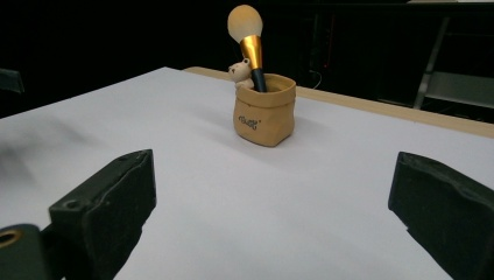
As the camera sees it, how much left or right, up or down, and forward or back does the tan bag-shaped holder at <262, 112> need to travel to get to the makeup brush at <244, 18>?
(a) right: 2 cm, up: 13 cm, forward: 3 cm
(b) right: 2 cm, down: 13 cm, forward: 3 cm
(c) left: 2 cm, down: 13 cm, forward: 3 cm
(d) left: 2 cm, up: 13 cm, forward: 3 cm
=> (d)
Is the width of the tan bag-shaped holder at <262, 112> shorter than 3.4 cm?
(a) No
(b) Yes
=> (a)
